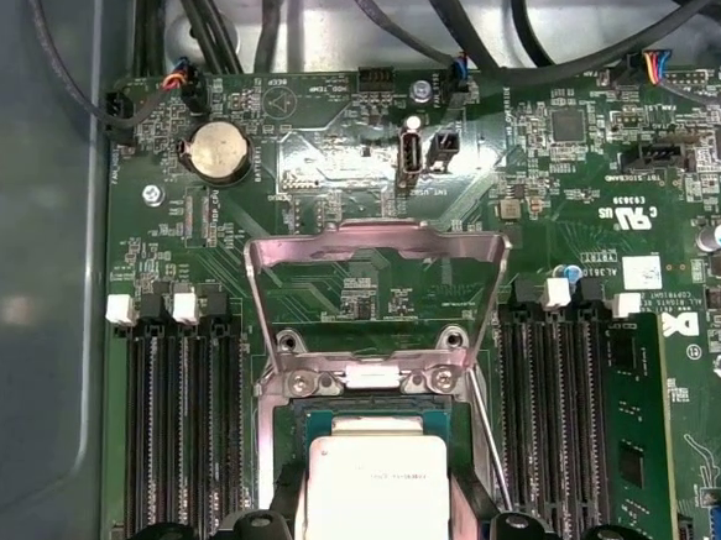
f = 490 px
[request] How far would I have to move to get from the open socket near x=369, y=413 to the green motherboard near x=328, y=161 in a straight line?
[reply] 8.7 cm
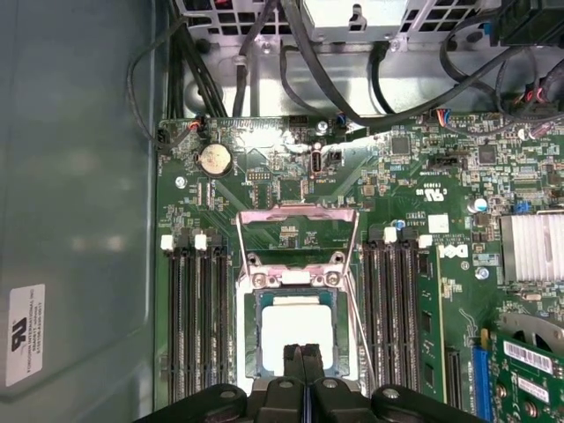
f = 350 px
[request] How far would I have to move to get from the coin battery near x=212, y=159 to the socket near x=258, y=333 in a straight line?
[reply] 11.6 cm
